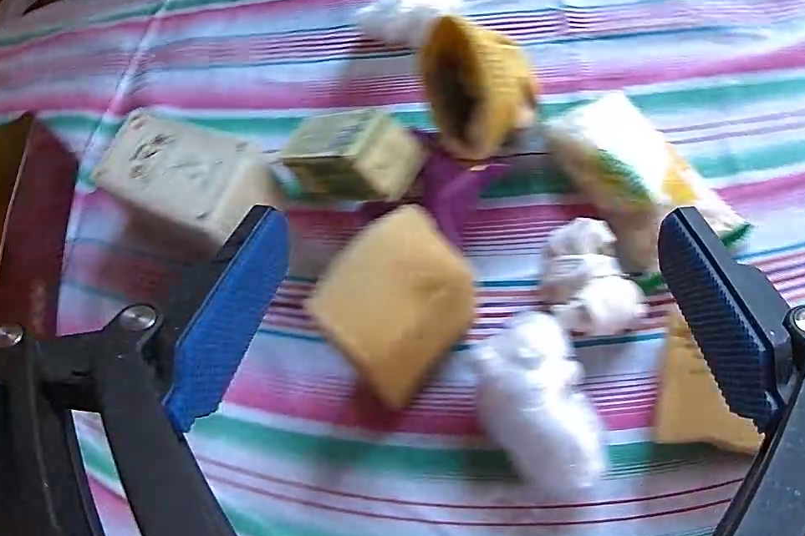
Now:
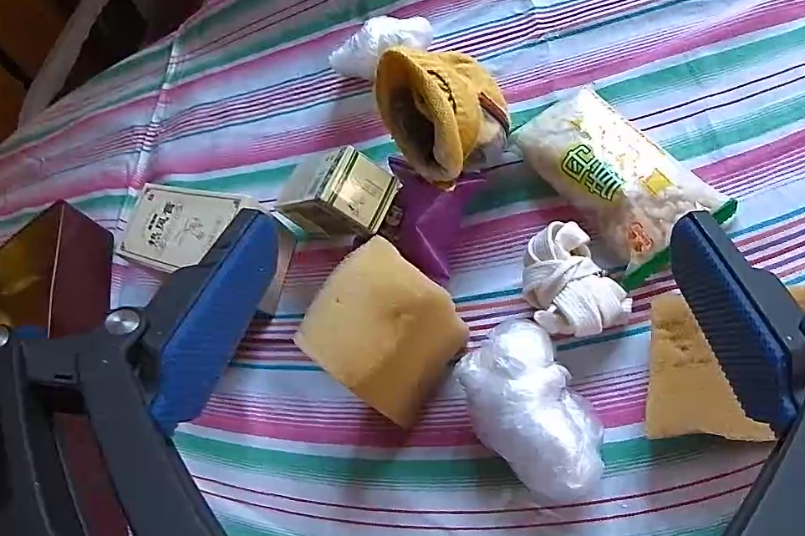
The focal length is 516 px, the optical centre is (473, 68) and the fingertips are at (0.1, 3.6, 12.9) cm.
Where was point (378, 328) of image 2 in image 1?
[401, 303]
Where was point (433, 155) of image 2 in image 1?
[464, 132]
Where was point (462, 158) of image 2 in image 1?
[497, 139]
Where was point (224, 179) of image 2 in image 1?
[218, 121]
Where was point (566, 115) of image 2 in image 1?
[597, 115]
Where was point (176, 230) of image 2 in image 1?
[165, 165]
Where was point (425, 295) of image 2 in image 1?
[451, 274]
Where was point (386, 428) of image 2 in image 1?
[374, 408]
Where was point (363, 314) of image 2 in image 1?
[386, 286]
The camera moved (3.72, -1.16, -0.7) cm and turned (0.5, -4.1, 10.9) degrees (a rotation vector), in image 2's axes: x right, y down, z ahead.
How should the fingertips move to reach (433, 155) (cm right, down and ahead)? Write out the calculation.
In image 1: (464, 132)
Lens distortion: small
Without the rotation = (464, 132) rotated by (-0.5, 4.1, -10.9) degrees = (513, 134)
Shift in x = 513 - 433 = 80 px
Pixels from centre = 513 - 473 = 40 px
Depth = (focal length * move right - pixels from centre * move ahead) / shift = (516 * 3.72 - 40 * (-0.7)) / 80 = (1919.52 - (-28)) / 80 = 1947.52 / 80 = 24.3 cm
Right of the camera = (x - centre x) * depth / focal length = (433 - 473) * 24.3 / 516 = -1.9 cm
Down from the camera = (y - centre y) * depth / focal length = (155 - 68) * 24.3 / 516 = 4.1 cm
Offset = (right, down, depth) - fingertips = (-1.9, 4.1, 24.3) - (0.1, 3.6, 12.9) = (-2.0, 0.5, 11.4) cm
Between the fingers? no
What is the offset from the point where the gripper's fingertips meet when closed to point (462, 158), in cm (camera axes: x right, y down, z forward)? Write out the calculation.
In image 1: (497, 139)
Lens distortion: small
Without the rotation = (497, 139) rotated by (-0.5, 4.1, -10.9) degrees = (548, 135)
Shift in x = 548 - 462 = 86 px
Pixels from centre = 548 - 473 = 75 px
Depth = (focal length * move right - pixels from centre * move ahead) / shift = (516 * 3.72 - 75 * (-0.7)) / 86 = (1919.52 - (-52.5)) / 86 = 1972.02 / 86 = 22.9 cm
Right of the camera = (x - centre x) * depth / focal length = (462 - 473) * 22.9 / 516 = -0.5 cm
Down from the camera = (y - centre y) * depth / focal length = (158 - 68) * 22.9 / 516 = 4.0 cm
Offset = (right, down, depth) - fingertips = (-0.5, 4.0, 22.9) - (0.1, 3.6, 12.9) = (-0.6, 0.4, 10.0) cm
Between the fingers? no
